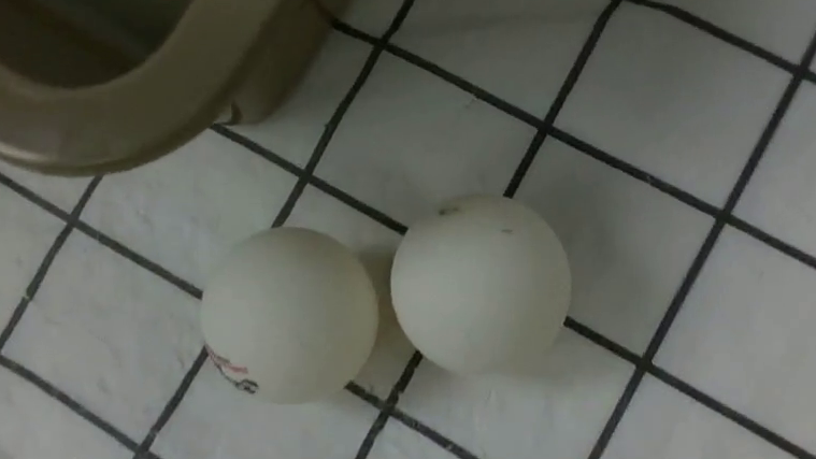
Prompt: Do you know how wide the table tennis ball at (288, 306) is?
[1] 3.8 centimeters [2] 5.6 centimeters [3] 2.6 centimeters
Response: 1

Prompt: Along the viewing direction, how far away is the table tennis ball at (288, 306)?
[1] 42.3 centimeters [2] 20.6 centimeters
Response: 2

